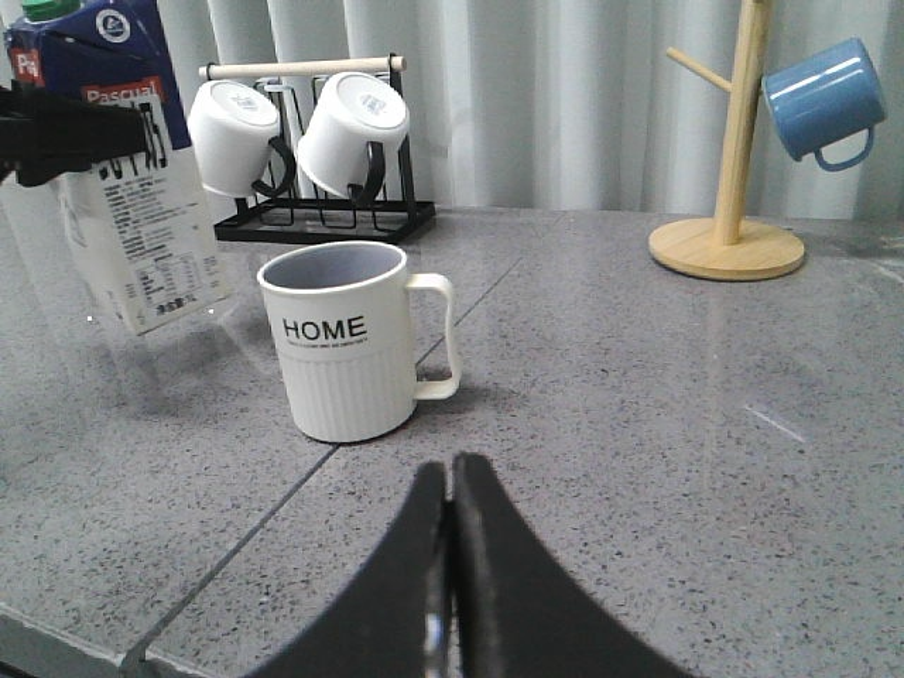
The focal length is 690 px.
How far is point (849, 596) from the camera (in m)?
0.278
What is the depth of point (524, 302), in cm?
56.0
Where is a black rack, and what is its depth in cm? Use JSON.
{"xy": [318, 219], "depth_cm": 79.4}
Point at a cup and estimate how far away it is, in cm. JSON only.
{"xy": [345, 345], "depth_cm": 36.8}
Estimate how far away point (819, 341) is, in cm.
46.9
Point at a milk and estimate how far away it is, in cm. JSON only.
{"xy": [127, 240], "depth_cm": 42.3}
